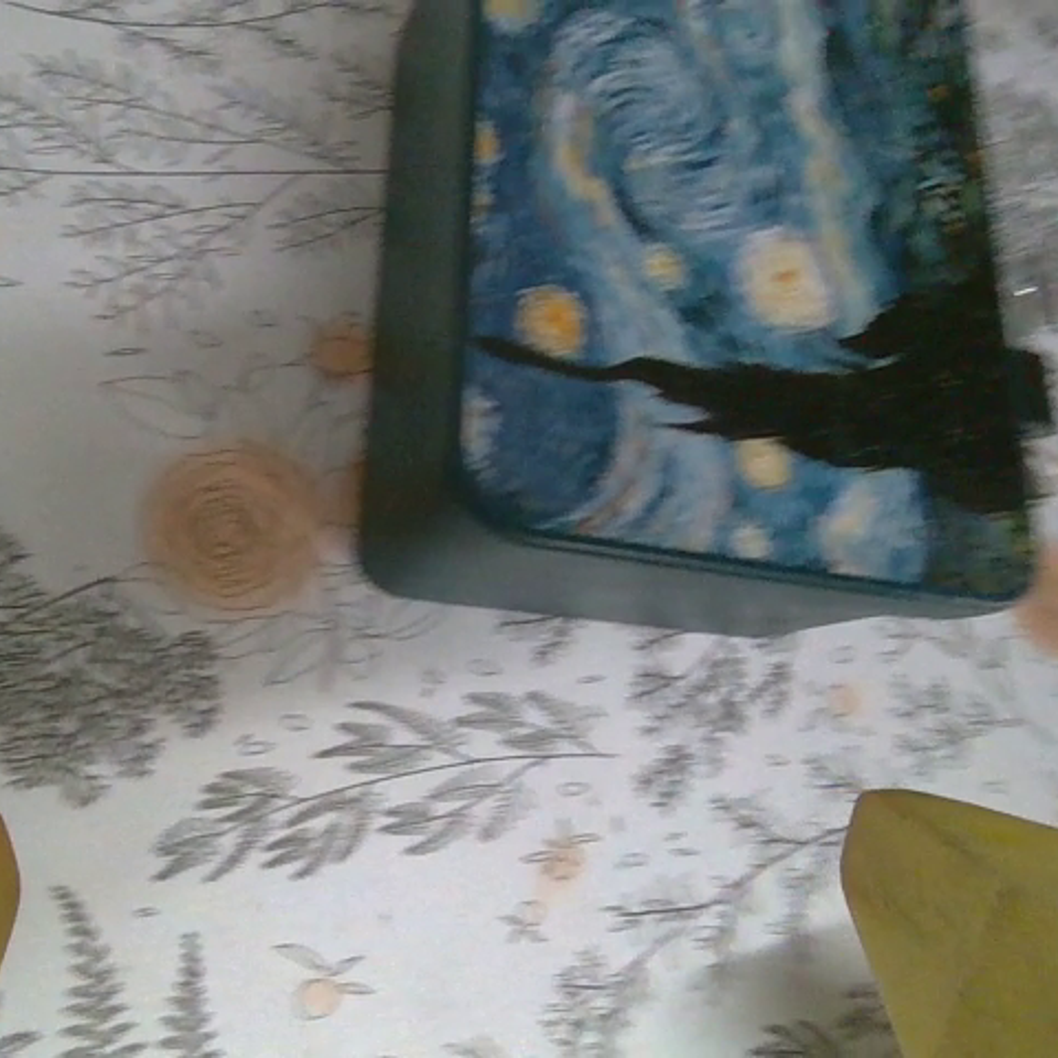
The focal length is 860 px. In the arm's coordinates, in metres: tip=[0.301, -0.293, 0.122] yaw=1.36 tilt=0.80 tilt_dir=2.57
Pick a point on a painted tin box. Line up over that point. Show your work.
Painted tin box: at (735, 309)
Going straight down, the gripper lands at: (265, 812)
Offset right in the image ≈ 0.072 m
Offset up in the image ≈ 0.092 m
Image right, in the arm's axes = (cos(yaw), sin(yaw)) = (cos(1.36), sin(1.36)) = (0.209, 0.978)
Image up, in the arm's axes = (-sin(yaw), cos(yaw)) = (-0.978, 0.209)
Move = offset right × image right + offset up × image up = 0.072 × (0.209, 0.978) + 0.092 × (-0.978, 0.209) = (-0.075, 0.090) m
New position = tip + move = (0.301, -0.293) + (-0.075, 0.090) = (0.226, -0.203) m
Length of the move = √((-0.075)² + 0.090²) = 0.117 m
Lined up already (within 0.02 m)? 0.117 ≥ 0.02, so no
